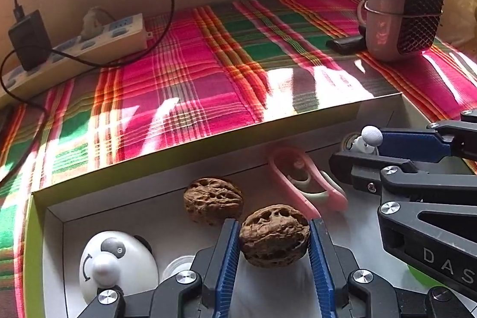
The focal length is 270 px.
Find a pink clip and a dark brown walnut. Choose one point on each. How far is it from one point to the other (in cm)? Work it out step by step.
Pink clip: pixel (295, 158), depth ≈ 14.4 cm
Dark brown walnut: pixel (212, 199), depth ≈ 12.2 cm
Difference across the image ≈ 4.5 cm
Depth difference = 14.4 − 12.2 = 2.2 cm
Distance = √(difference across the image² + depth difference²) = √(4.5² + 2.2²) = 5.0 cm
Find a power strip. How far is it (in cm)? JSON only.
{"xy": [121, 38], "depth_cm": 23.6}
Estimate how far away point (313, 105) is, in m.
0.203
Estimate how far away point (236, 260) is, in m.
0.103
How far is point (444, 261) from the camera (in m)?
0.061
